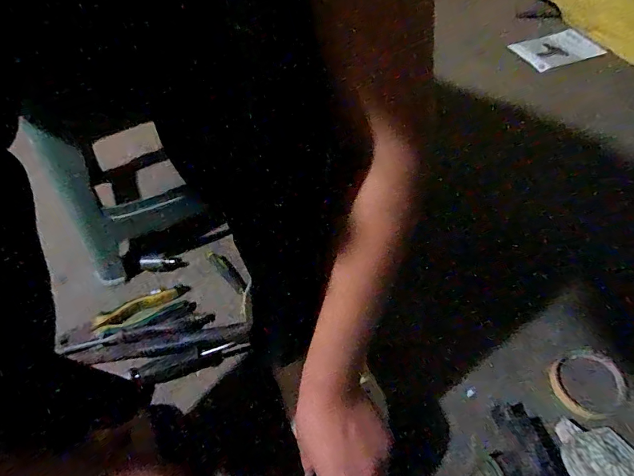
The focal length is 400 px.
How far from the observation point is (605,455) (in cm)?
40.6

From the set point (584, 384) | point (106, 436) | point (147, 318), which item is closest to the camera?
point (106, 436)

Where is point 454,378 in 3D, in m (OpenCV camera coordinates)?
(0.162, 0.166, 0.466)

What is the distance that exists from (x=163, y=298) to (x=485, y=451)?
1.508 feet

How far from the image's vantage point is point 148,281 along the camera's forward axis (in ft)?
2.01

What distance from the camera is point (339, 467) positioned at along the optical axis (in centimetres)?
33.0

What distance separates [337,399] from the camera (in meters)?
0.34

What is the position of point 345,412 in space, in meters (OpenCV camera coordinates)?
(0.024, 0.150, 0.339)

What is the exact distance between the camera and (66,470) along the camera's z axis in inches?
11.88

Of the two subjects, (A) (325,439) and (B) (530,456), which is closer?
(A) (325,439)

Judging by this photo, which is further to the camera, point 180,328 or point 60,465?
point 180,328

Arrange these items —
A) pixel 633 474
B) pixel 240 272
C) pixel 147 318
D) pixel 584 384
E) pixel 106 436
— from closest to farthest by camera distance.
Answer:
pixel 106 436, pixel 633 474, pixel 584 384, pixel 147 318, pixel 240 272

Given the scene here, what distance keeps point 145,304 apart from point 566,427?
0.56 meters

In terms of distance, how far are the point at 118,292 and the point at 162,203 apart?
0.15 meters

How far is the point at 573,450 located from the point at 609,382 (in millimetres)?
118

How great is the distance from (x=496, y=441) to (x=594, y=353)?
18.8 cm

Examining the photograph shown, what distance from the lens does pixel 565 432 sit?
0.43 m

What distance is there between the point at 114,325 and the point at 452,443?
457 millimetres

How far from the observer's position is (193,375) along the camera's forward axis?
0.52m

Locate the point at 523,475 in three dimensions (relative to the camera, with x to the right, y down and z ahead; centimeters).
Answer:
(21.2, 24.4, 40.4)

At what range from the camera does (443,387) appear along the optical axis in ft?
1.54

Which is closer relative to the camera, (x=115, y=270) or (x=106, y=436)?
(x=106, y=436)

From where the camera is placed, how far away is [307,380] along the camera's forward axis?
33.7 centimetres
